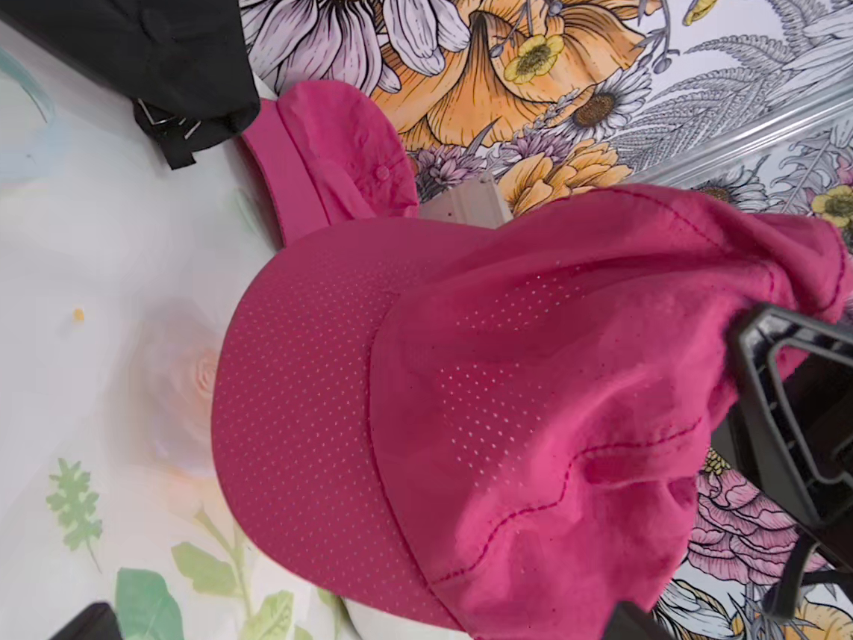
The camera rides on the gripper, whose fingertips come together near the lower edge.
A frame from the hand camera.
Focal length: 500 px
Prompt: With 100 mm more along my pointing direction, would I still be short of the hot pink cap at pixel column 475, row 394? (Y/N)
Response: N

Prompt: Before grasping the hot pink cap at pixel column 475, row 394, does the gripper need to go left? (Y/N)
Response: N

